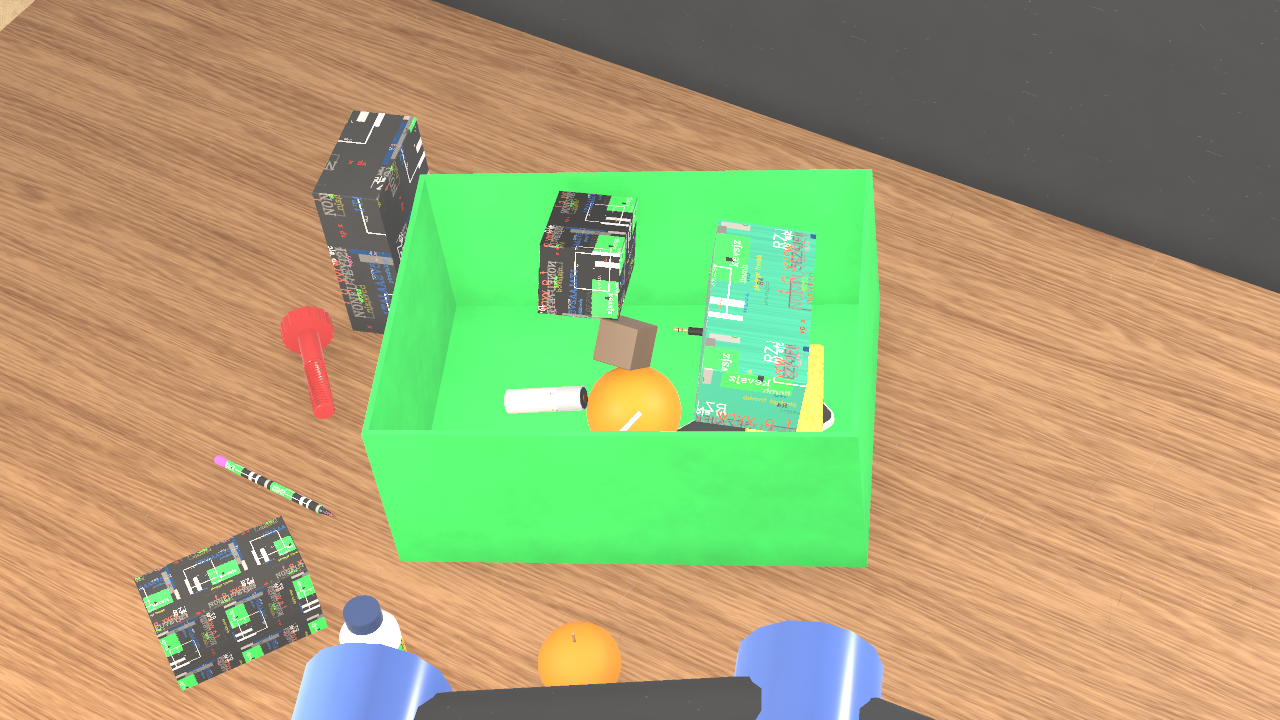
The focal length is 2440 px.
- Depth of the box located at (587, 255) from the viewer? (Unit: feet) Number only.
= 6.7
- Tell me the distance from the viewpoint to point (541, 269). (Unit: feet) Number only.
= 6.8
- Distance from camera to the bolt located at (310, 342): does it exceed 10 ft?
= No
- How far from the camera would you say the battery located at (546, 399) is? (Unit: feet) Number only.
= 6.9
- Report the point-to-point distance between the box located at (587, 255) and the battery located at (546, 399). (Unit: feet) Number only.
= 0.4
